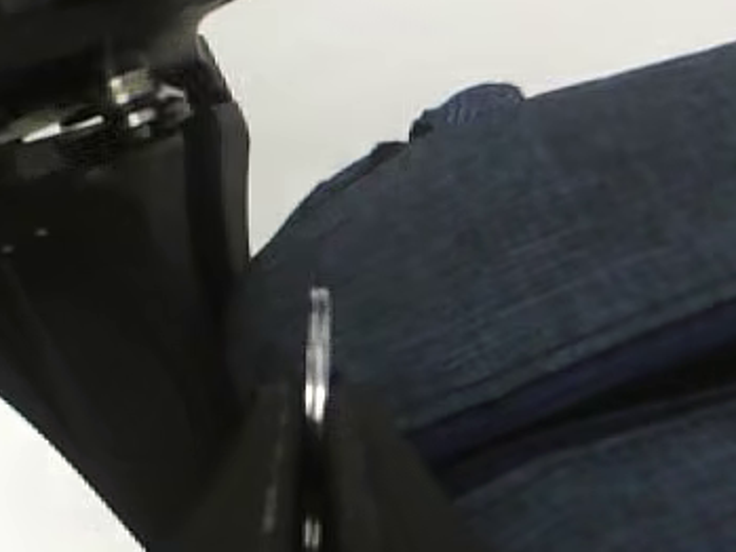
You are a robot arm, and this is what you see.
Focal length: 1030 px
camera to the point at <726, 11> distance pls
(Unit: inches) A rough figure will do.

22

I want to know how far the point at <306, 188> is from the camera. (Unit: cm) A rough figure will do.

46

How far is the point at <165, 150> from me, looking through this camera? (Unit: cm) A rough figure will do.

16

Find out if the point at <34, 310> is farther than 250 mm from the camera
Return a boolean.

false

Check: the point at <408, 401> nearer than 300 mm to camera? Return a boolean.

true

